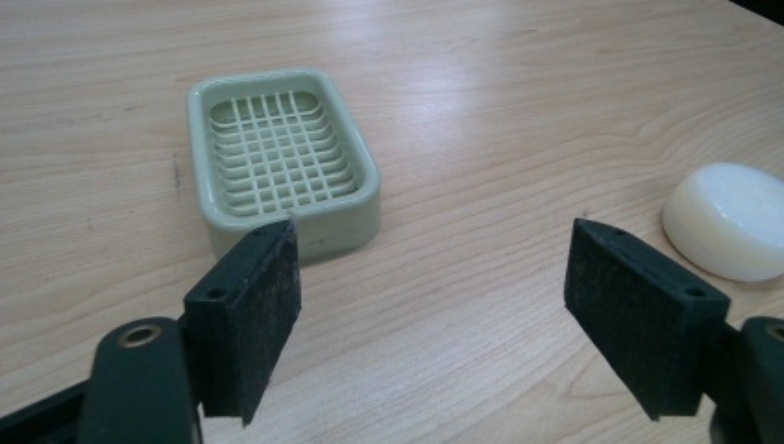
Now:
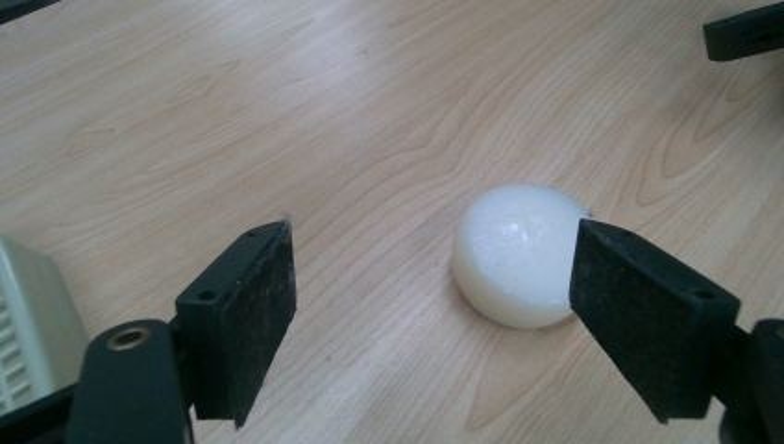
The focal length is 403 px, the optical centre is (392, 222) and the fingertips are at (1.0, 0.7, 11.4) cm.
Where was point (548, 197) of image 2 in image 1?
[770, 181]
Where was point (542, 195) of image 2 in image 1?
[765, 179]
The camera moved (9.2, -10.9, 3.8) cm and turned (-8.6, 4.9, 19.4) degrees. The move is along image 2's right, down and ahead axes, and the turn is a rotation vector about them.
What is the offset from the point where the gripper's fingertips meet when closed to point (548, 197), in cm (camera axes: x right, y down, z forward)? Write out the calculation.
Match in image 1: (770, 181)
Lens distortion: small
Corrected for the turn = (770, 181) rotated by (8.6, -4.9, -19.4) degrees = (683, 8)
Parallax in y = 8 - 197 = -189 px
Pixels from centre = 8 - 222 = -214 px
Depth = (focal length · move down - pixels from centre · move ahead) / parallax = (403 · (-10.9) - (-214) · 3.8) / (-189) = (-4392.7 - (-813.2)) / (-189) = -3579.5 / (-189) = 18.9 cm
Right of the camera = (x - centre x) · depth / focal length = (548 - 392) · 18.9 / 403 = 7.3 cm
Down from the camera = (y - centre y) · depth / focal length = (197 - 222) · 18.9 / 403 = -1.2 cm
From the fingertips = (right, down, depth) - fingertips = (7.3, -1.2, 18.9) - (1.0, 0.7, 11.4) = (6.3, -1.9, 7.5) cm
Between the fingers? no
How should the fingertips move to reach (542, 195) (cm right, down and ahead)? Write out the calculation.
Match in image 1: (765, 179)
Lens distortion: small
Corrected for the turn = (765, 179) rotated by (8.6, -4.9, -19.4) degrees = (678, 8)
Parallax in y = 8 - 195 = -187 px
Pixels from centre = 8 - 222 = -214 px
Depth = (focal length · move down - pixels from centre · move ahead) / parallax = (403 · (-10.9) - (-214) · 3.8) / (-187) = (-4392.7 - (-813.2)) / (-187) = -3579.5 / (-187) = 19.1 cm
Right of the camera = (x - centre x) · depth / focal length = (542 - 392) · 19.1 / 403 = 7.1 cm
Down from the camera = (y - centre y) · depth / focal length = (195 - 222) · 19.1 / 403 = -1.3 cm
From the fingertips = (right, down, depth) - fingertips = (7.1, -1.3, 19.1) - (1.0, 0.7, 11.4) = (6.1, -2.0, 7.7) cm
Between the fingers? no
